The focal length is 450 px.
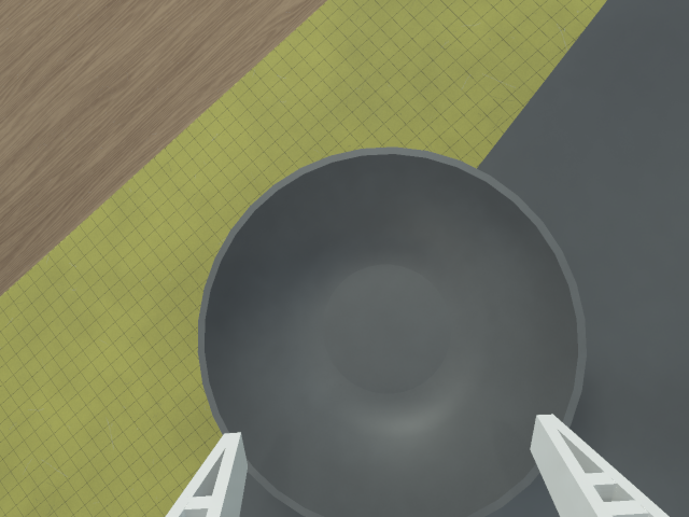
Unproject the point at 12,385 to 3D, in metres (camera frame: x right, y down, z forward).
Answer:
(-0.185, 0.070, 0.252)

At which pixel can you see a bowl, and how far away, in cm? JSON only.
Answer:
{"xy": [391, 337], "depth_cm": 22.3}

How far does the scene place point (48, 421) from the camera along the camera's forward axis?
9.75 inches

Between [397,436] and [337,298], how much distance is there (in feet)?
0.233

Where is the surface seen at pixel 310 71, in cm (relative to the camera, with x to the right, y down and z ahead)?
(-1.8, -10.0, 24.4)

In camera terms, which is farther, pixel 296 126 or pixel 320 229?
pixel 296 126

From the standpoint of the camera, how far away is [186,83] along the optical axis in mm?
1228

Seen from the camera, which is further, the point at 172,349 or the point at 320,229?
the point at 172,349

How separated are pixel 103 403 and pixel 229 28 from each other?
1216 mm

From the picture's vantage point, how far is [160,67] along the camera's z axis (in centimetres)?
124.2

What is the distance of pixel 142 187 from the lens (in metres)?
0.251

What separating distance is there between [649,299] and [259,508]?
21.5 cm

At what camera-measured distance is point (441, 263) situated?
221 mm

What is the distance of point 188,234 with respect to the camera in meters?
0.245

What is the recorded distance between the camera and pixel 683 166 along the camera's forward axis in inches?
8.48

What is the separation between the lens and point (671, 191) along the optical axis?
0.215m

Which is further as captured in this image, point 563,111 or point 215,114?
point 215,114

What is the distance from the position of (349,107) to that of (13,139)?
142.9 cm
